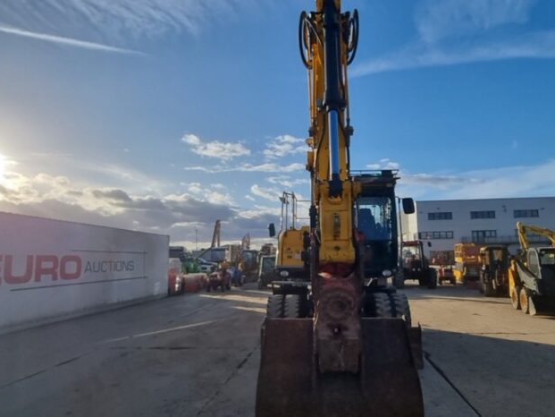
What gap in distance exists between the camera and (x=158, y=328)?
1119 centimetres

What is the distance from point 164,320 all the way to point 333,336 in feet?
31.9

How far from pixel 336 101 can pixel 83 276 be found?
39.3 feet

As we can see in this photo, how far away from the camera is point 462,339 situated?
350 inches

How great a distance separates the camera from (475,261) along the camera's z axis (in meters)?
23.0

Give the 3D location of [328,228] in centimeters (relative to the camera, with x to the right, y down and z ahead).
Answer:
(64, 25, 501)

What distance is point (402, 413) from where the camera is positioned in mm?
3802

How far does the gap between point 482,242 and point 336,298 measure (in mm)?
60866

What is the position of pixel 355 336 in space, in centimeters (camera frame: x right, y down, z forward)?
(79, 128, 403)

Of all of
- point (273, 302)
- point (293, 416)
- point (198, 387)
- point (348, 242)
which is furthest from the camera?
point (273, 302)

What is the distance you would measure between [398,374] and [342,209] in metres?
1.99

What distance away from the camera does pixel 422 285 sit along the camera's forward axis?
80.6 ft

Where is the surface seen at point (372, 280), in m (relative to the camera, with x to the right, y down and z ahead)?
(1.93, 1.46, 8.12)

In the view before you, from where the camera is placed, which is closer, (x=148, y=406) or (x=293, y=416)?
(x=293, y=416)

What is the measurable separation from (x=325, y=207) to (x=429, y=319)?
8456 mm

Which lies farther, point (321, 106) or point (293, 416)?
point (321, 106)

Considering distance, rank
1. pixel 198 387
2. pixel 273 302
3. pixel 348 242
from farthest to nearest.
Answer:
pixel 273 302, pixel 198 387, pixel 348 242

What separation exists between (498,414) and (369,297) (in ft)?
9.25

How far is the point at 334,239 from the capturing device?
16.3 feet

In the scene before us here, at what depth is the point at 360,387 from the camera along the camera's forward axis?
3.95 metres

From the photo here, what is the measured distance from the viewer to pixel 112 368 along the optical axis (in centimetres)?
714

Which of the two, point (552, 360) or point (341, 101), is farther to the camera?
point (552, 360)

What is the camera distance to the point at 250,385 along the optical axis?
19.7 feet
